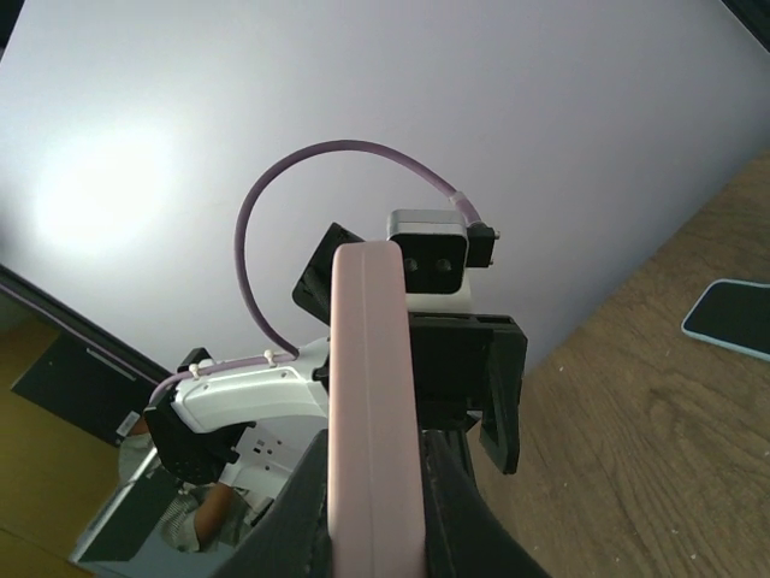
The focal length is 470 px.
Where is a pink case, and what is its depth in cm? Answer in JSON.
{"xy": [375, 478], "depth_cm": 6.5}
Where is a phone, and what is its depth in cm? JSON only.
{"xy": [728, 318], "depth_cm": 49.6}
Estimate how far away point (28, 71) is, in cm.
67.6
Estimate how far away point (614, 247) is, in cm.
75.8
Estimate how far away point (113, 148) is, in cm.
71.3
